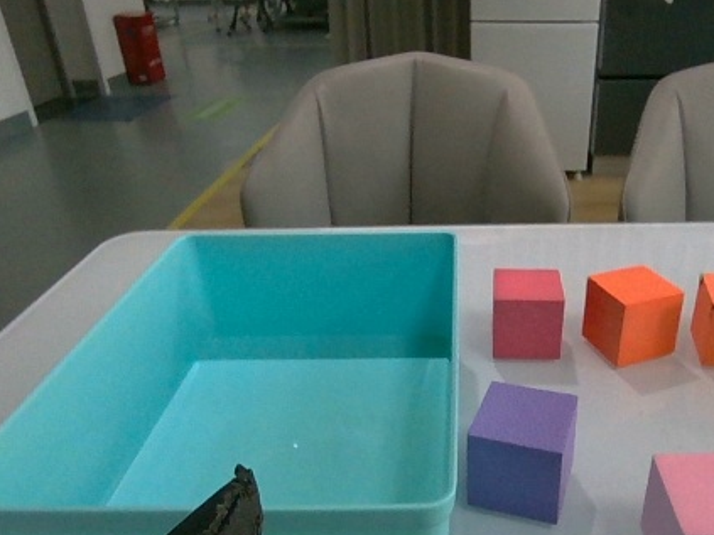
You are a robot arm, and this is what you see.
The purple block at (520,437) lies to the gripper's right.
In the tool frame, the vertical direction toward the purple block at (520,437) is down.
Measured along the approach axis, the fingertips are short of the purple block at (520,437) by 23.5 centimetres.
